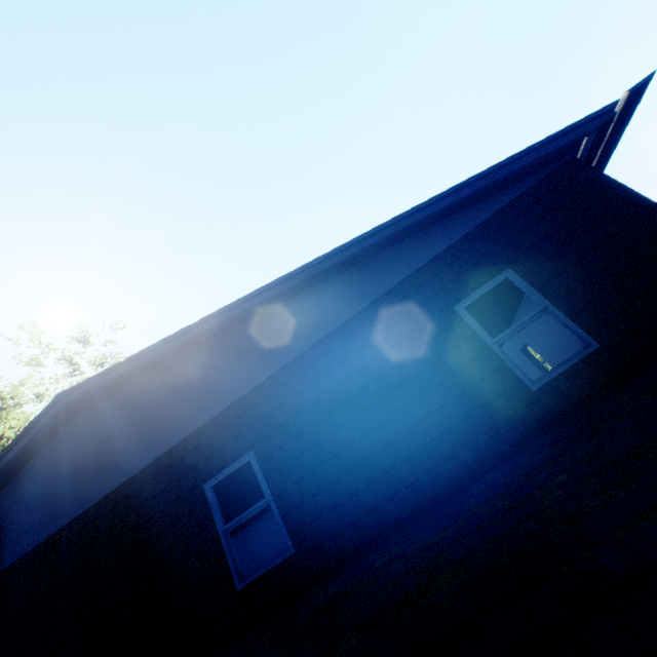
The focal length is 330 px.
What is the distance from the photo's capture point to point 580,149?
5.34 meters

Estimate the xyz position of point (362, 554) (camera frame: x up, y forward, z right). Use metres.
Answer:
(-3.01, 4.37, 0.46)

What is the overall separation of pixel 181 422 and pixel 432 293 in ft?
16.6

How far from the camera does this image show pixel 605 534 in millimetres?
2008

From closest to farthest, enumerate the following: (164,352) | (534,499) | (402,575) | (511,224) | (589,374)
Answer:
1. (534,499)
2. (402,575)
3. (589,374)
4. (511,224)
5. (164,352)

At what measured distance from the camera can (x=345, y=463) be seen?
192 inches

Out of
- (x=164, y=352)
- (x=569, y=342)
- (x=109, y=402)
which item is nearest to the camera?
(x=164, y=352)

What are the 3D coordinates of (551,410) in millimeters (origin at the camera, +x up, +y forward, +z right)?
(-1056, 4250, 2889)

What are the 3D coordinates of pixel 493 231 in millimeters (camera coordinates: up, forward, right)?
(1590, 5383, 2700)

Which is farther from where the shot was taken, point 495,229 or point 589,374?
point 495,229

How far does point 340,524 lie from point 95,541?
4.56 meters

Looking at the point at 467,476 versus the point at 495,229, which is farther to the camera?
the point at 495,229

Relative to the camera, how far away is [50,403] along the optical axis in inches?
258

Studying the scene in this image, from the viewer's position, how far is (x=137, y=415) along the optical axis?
6508mm

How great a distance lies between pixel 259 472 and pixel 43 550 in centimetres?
465

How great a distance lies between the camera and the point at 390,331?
5.36 metres

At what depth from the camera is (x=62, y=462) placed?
6723 mm

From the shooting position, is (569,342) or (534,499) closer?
(534,499)

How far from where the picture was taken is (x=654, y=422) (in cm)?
280

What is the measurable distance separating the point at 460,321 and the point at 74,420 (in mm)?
7992

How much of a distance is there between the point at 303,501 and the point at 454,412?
2.57m

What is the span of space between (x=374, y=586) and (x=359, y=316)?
3.65 meters

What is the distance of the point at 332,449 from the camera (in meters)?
5.01
